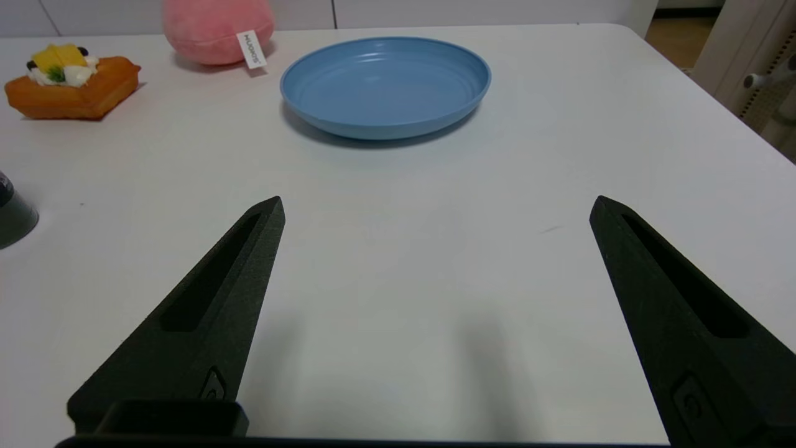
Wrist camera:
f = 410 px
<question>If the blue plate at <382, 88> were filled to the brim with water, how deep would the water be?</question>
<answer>22 millimetres</answer>
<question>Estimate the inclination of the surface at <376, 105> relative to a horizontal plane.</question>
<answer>1°</answer>
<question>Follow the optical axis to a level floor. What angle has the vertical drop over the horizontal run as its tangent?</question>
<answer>43°</answer>
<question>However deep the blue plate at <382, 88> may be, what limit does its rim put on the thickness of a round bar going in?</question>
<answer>191 millimetres</answer>
